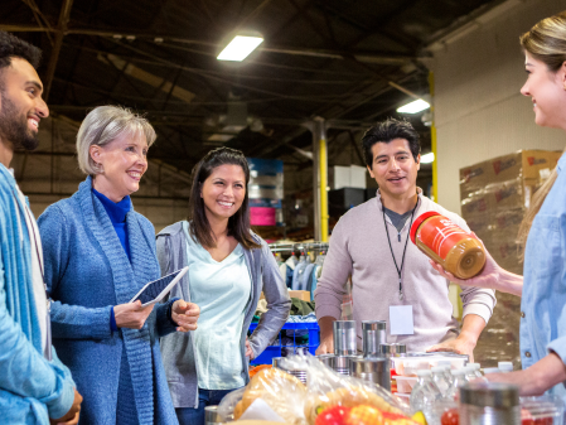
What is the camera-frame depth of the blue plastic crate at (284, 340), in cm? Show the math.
Opposite edges: (248, 333), (319, 332)
Real size parallel to the image plane ~ 37.0 cm
Apparent size = sqrt((319 - 248)**2 + (333 - 332)**2) = 71 px
Focal length ~ 580 px
Depth = focal length * real size / apparent size = 580 * 37.0 / 71 = 302.3 cm
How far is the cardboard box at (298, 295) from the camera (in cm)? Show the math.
Opposite edges: (288, 293), (310, 296)
Real size parallel to the image plane ~ 16.2 cm
Apparent size = sqrt((310 - 288)**2 + (296 - 293)**2) = 22 px
Depth = focal length * real size / apparent size = 580 * 16.2 / 22 = 427.1 cm
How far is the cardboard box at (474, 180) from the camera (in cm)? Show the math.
Opposite edges: (490, 161), (460, 200)
Real size parallel to the image plane ~ 42.8 cm
Apparent size = sqrt((490 - 460)**2 + (200 - 161)**2) = 49 px
Depth = focal length * real size / apparent size = 580 * 42.8 / 49 = 506.6 cm
